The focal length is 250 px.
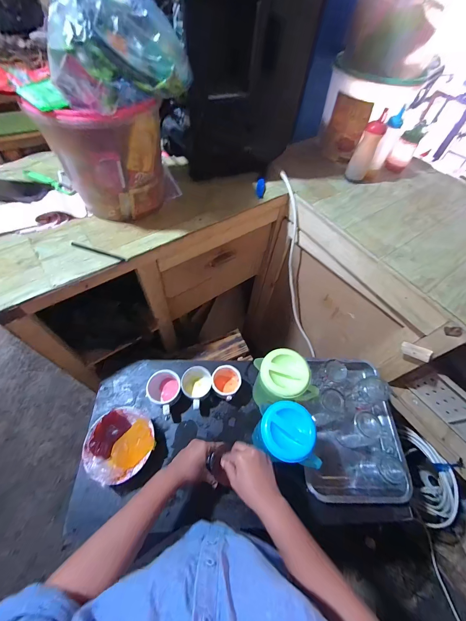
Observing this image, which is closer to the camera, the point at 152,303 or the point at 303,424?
the point at 303,424

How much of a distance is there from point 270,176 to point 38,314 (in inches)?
30.02

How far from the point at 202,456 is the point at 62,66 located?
28.36 inches

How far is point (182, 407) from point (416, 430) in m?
0.74

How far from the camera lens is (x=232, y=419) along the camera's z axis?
69.8 cm

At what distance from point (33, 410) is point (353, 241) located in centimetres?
175.1

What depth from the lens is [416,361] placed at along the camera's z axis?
66.3cm

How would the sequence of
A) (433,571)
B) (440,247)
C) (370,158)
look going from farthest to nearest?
1. (433,571)
2. (370,158)
3. (440,247)

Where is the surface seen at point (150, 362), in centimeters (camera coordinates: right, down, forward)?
(-24.8, 15.7, 76.7)

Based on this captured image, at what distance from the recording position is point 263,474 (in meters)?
0.46

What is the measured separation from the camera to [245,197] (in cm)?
73.7

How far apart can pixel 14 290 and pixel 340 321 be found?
0.91 metres

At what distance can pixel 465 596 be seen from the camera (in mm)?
1000

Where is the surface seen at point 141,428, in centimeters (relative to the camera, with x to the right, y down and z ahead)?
(-22.1, 28.6, 61.6)

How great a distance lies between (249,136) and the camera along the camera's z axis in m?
0.68

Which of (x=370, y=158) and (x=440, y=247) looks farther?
(x=370, y=158)

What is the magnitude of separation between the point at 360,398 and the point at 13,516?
160.2cm

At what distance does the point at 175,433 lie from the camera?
26.50 inches

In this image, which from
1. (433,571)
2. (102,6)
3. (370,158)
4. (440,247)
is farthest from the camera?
(433,571)

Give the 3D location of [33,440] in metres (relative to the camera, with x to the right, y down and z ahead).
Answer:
(-1.040, 0.678, 1.323)

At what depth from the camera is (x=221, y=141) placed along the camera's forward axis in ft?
2.24

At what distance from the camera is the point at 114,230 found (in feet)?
2.04

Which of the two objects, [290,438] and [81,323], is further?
[81,323]
